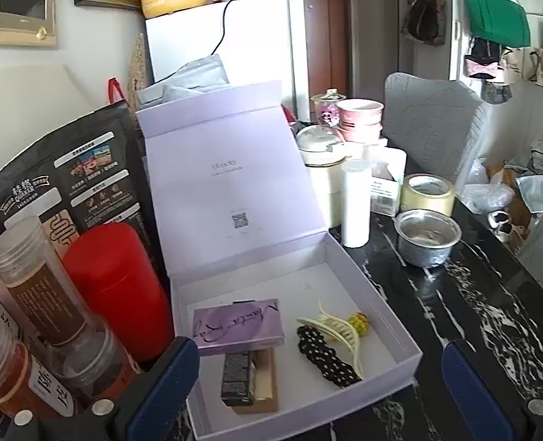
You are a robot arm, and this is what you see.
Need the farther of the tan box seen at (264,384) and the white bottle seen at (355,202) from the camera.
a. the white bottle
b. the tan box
a
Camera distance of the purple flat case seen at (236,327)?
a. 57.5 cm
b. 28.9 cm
b
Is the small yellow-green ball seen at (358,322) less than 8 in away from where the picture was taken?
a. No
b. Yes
a
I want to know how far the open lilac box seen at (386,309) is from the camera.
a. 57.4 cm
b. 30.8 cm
b
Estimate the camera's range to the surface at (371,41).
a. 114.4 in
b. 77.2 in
a
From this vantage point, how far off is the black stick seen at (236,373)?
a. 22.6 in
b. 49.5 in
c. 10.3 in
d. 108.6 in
c
